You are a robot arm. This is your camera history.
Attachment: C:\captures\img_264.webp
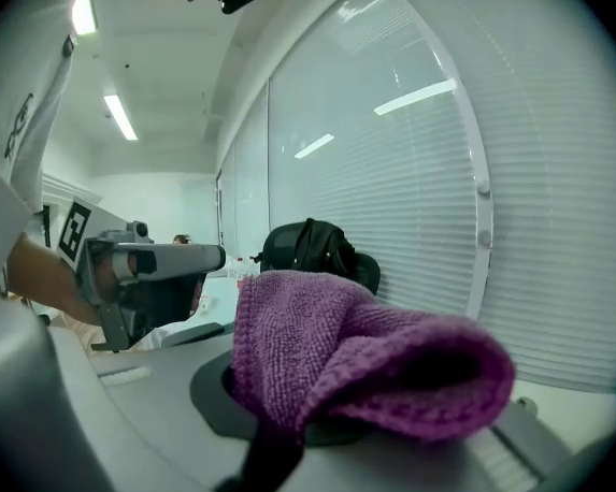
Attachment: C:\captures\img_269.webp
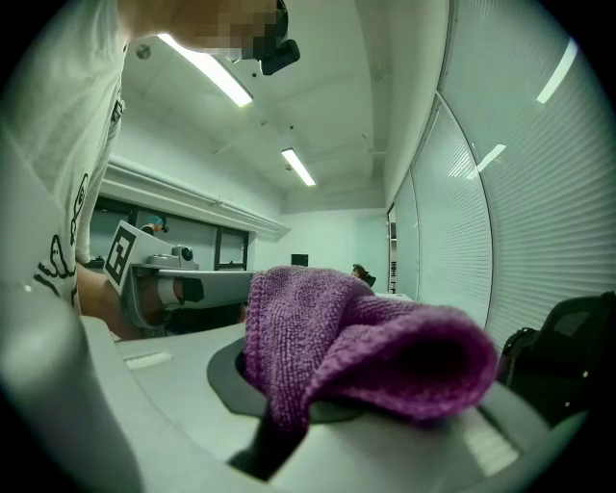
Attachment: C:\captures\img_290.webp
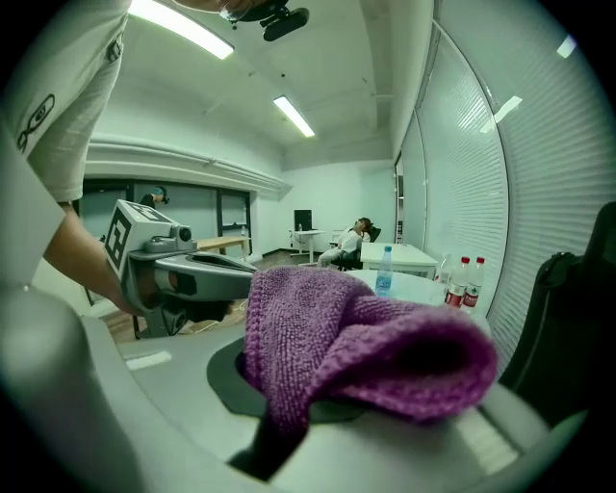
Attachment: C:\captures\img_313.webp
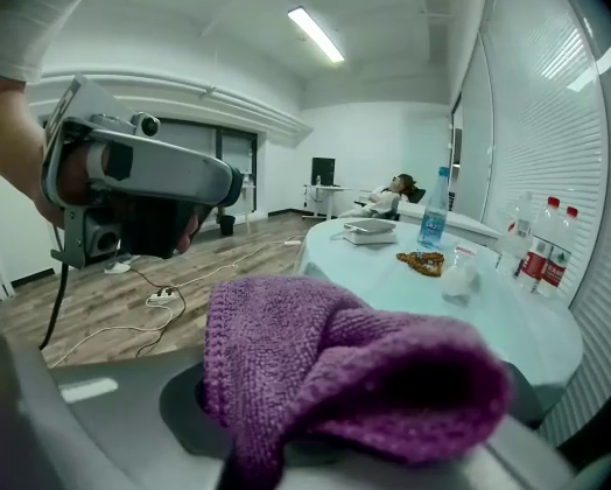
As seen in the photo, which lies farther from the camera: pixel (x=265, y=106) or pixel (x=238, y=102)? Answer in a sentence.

Looking at pixel (x=265, y=106) and pixel (x=238, y=102), the one further back is pixel (x=265, y=106).

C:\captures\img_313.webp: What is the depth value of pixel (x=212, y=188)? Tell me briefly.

The z-distance from the camera to pixel (x=212, y=188) is 0.3 feet.

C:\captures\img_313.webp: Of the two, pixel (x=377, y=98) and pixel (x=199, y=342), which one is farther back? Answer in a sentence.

Between pixel (x=377, y=98) and pixel (x=199, y=342), the greater distance from the camera belongs to pixel (x=377, y=98).

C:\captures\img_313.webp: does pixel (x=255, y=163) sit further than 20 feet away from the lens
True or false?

False.

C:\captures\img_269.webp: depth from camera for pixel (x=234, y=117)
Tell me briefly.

The camera's distance to pixel (x=234, y=117) comes out to 6.0 feet.

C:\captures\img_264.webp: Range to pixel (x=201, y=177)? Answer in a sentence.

The estimated depth of pixel (x=201, y=177) from the camera is 10.8 feet.

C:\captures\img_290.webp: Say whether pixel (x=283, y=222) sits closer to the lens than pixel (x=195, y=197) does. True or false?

False.

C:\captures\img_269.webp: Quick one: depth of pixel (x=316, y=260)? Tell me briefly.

The depth of pixel (x=316, y=260) is 13.3 feet.

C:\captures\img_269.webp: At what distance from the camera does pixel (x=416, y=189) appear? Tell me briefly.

The range from the camera to pixel (x=416, y=189) is 4.8 feet.

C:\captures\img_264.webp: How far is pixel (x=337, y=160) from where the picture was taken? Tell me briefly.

The camera's distance to pixel (x=337, y=160) comes out to 2.0 feet.

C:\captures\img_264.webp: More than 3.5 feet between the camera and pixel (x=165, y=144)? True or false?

True.

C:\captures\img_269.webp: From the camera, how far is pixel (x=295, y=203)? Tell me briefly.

Pixel (x=295, y=203) sits 14.8 feet from the camera.

